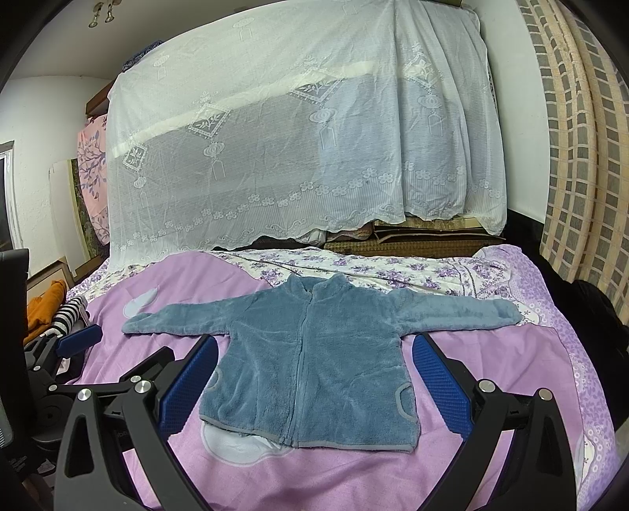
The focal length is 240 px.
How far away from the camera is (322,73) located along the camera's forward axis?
0.68 metres

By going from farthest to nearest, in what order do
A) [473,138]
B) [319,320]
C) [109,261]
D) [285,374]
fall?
[109,261] → [473,138] → [319,320] → [285,374]

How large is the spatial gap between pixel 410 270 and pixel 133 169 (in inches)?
50.29

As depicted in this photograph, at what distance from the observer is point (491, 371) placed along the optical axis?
30.9cm

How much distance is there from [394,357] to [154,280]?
0.83m

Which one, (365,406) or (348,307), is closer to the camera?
(365,406)

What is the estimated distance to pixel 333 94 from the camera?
70.0cm

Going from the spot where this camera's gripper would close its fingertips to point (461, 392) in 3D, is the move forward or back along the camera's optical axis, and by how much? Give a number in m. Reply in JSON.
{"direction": "back", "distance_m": 0.061}

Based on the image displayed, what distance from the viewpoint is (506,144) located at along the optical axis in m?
0.69

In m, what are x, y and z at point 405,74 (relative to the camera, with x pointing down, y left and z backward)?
(-0.696, -0.322, -0.617)

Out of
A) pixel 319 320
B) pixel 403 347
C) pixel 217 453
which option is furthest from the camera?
pixel 319 320

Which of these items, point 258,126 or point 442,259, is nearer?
point 442,259

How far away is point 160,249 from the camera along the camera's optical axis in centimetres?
100.0

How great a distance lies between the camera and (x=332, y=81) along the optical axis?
684 mm

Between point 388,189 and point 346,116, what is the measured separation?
296 mm

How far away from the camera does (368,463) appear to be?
221mm

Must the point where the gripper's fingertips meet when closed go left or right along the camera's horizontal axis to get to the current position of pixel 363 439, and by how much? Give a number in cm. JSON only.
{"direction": "right", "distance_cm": 6.1}

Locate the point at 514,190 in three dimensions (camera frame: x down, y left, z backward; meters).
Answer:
(-0.321, -0.824, -0.712)

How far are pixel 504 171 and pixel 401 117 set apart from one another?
452mm

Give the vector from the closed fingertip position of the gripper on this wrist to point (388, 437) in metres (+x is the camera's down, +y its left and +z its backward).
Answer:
(0.181, -0.091, -0.115)

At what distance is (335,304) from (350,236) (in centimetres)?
39.7

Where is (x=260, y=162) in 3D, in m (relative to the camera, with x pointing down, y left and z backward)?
(-0.399, 0.210, -0.846)

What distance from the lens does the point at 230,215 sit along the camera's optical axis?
3.100 ft

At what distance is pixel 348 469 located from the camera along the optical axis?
215 mm

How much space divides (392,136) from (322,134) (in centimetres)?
24.5

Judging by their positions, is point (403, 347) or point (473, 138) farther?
point (473, 138)

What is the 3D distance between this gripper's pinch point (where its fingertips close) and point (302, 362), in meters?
0.30
